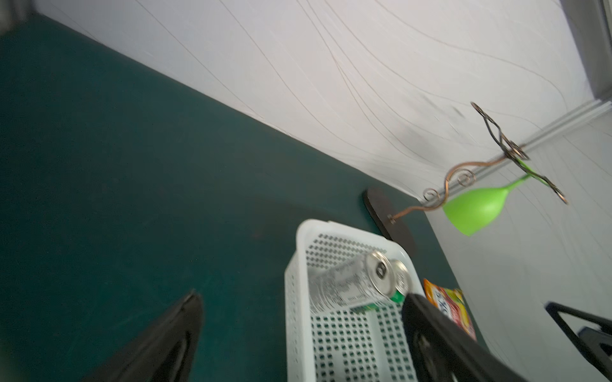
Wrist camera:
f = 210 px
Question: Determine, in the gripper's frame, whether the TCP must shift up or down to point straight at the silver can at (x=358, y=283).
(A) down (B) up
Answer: A

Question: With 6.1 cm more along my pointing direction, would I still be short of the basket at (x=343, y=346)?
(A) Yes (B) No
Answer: A

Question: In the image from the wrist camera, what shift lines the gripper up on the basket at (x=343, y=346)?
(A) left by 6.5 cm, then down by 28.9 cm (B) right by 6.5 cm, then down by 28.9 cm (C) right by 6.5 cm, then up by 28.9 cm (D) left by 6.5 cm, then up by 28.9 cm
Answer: B

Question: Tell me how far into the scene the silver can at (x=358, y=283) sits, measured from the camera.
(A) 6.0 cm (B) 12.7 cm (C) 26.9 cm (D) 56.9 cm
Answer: C

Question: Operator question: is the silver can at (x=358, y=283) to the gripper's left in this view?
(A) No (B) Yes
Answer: A

